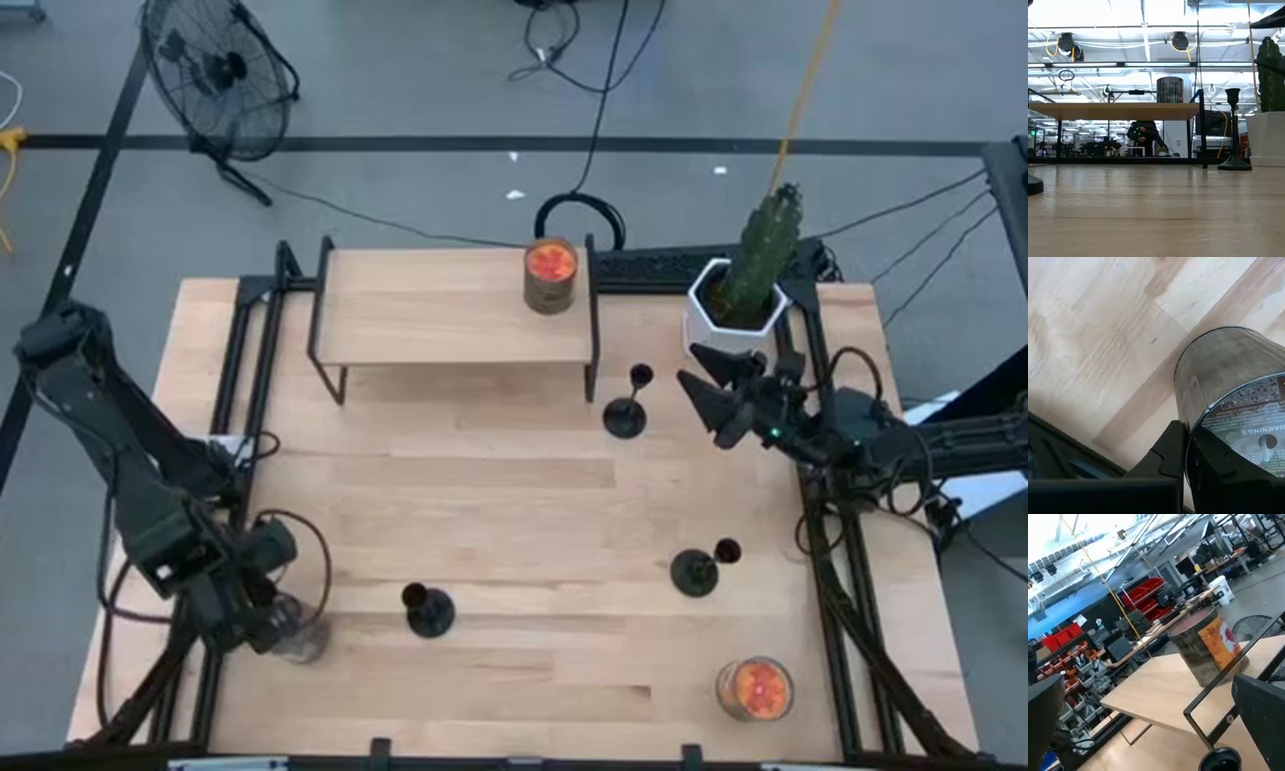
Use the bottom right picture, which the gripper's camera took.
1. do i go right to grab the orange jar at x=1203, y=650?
Yes
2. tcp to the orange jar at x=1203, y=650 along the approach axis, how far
Around 17.8cm forward.
